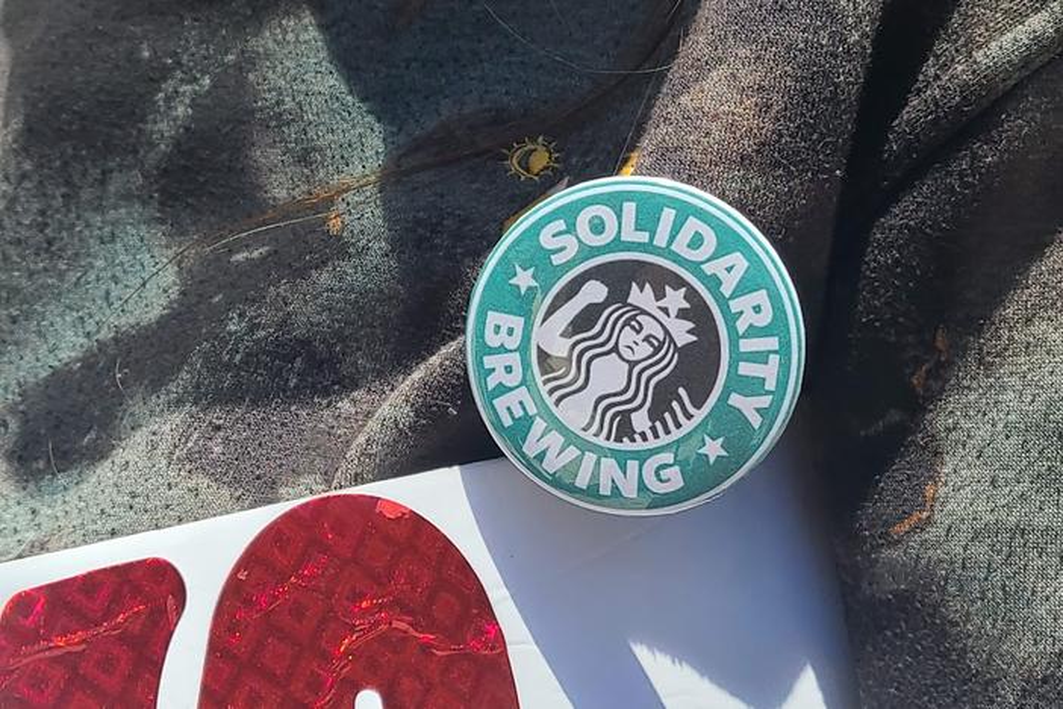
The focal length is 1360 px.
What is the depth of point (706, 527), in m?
0.194
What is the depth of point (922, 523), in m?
0.185
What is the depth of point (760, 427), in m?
0.180
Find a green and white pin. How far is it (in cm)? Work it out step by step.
Position in the image: (633, 344)
Edges: (506, 232), (760, 459)
Size in the image = sqrt((760 - 506)^2 + (459 - 232)^2) = 341 px
Real size ≈ 4.5 cm
Distance = focal length * real size / size in the image = 1360 * 4.5 / 341 = 17.9 cm
